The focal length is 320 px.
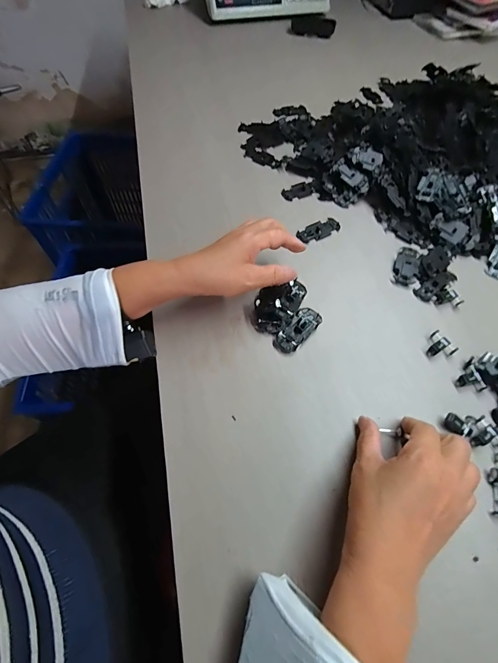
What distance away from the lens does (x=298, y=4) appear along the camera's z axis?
0.844m

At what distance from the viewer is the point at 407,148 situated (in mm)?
489

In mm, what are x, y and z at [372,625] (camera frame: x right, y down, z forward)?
(76, 180, 197)

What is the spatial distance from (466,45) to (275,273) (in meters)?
0.985

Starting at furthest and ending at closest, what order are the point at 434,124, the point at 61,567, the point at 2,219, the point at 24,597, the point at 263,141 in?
the point at 2,219, the point at 263,141, the point at 434,124, the point at 61,567, the point at 24,597

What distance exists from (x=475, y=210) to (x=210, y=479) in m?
0.486

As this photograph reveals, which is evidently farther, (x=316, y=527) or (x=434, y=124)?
(x=434, y=124)

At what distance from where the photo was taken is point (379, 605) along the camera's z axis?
202mm

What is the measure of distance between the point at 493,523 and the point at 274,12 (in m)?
1.157

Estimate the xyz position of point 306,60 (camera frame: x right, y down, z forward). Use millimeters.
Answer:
(138, -647, 770)

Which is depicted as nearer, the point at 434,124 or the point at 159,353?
the point at 159,353

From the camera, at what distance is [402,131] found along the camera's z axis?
539mm

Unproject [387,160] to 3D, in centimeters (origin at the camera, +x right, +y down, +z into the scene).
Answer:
(20.9, -25.8, 48.6)

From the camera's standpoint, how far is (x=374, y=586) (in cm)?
20.8

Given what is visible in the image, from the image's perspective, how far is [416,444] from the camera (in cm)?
25.9

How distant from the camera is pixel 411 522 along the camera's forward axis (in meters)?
0.228

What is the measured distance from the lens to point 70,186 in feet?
4.049

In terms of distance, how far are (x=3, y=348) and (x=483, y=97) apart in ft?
2.619

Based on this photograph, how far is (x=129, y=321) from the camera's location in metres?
0.338

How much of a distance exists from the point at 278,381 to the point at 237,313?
0.097 m

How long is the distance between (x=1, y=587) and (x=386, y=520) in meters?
0.300

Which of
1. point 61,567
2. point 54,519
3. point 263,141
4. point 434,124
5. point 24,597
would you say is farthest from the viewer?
point 263,141

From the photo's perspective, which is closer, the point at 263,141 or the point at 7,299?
the point at 7,299
